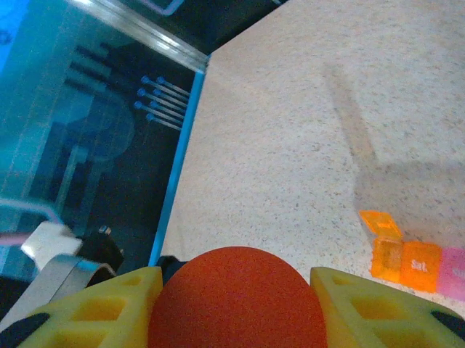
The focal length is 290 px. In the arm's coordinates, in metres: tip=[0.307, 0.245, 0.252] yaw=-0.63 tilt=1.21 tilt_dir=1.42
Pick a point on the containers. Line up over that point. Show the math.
Containers: at (407, 262)
Spot straight below the gripper: (237, 282)
Error right in the image ≈ -0.024 m, ignoring height (the point only appears right of the landing spot because of the viewpoint)
Error up in the image ≈ 0.040 m
Image right, in the arm's axes = (cos(yaw), sin(yaw)) = (cos(-0.63), sin(-0.63)) = (0.808, -0.589)
Image up, in the arm's axes = (-sin(yaw), cos(yaw)) = (0.589, 0.808)
Move = error right × image right + error up × image up = -0.024 × (0.808, -0.589) + 0.040 × (0.589, 0.808) = (0.004, 0.046) m
New position = tip + move = (0.307, 0.245) + (0.004, 0.046) = (0.311, 0.291) m
Distance to move = √(0.004² + 0.046²) = 0.046 m
Lined up to begin with (within 0.02 m)? 0.046 ≥ 0.02, so no
